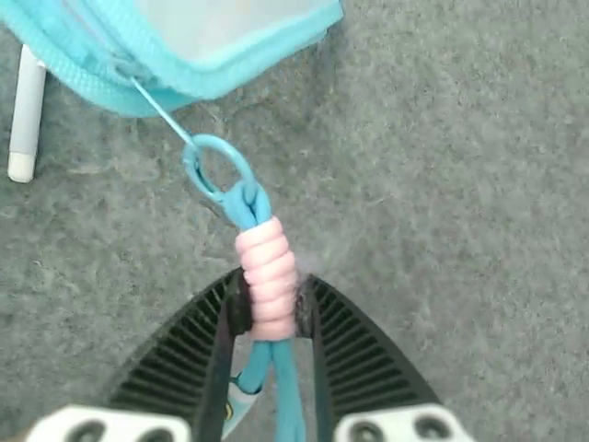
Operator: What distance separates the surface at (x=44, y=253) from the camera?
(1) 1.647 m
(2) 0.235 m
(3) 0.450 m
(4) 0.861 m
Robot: 2
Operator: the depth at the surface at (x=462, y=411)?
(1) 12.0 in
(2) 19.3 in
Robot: 1
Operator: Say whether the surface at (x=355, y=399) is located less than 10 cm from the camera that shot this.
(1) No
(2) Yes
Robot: 2
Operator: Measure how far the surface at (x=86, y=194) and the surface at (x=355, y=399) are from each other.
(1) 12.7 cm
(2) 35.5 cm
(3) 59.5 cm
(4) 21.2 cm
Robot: 4
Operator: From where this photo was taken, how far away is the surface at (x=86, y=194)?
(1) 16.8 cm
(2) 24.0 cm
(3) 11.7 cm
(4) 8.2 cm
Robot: 2
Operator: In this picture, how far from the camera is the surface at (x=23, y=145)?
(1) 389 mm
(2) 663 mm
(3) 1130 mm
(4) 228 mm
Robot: 4
